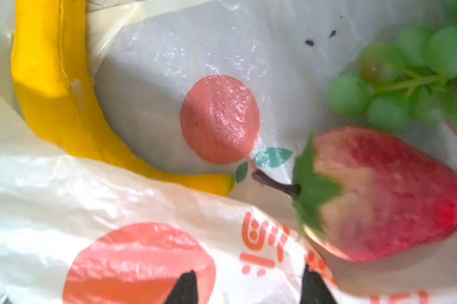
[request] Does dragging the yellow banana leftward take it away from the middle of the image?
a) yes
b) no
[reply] a) yes
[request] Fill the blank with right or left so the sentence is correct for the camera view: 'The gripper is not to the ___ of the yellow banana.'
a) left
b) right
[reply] a) left
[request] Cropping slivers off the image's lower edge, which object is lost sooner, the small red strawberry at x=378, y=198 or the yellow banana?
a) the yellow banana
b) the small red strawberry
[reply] b) the small red strawberry
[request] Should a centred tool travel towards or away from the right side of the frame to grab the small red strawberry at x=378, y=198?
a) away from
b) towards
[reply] b) towards
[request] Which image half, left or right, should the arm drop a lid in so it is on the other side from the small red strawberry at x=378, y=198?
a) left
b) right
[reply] a) left
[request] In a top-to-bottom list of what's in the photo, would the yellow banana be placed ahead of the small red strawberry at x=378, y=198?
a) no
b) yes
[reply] b) yes
